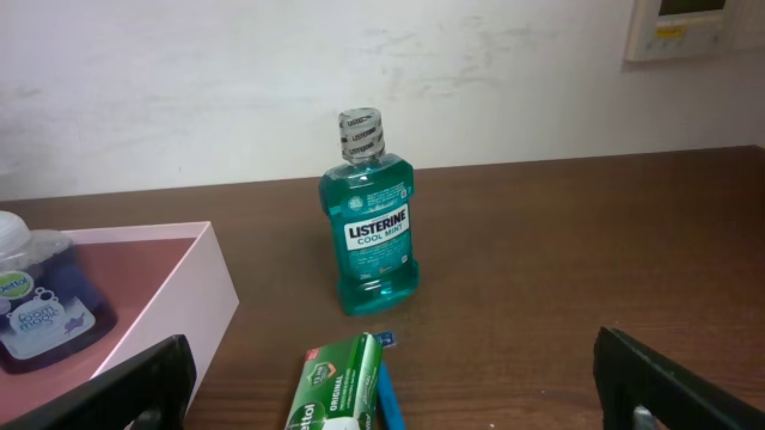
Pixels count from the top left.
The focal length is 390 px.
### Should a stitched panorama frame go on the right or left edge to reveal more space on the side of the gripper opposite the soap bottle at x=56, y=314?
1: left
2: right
2: right

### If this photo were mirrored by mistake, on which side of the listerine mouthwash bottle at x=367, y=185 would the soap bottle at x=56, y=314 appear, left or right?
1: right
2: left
1: right

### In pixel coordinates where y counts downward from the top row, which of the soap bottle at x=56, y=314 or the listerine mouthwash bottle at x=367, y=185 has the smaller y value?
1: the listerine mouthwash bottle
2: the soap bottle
1: the listerine mouthwash bottle

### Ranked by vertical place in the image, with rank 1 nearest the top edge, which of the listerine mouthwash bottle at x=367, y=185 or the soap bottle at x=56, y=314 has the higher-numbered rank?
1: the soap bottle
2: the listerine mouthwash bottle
1: the soap bottle

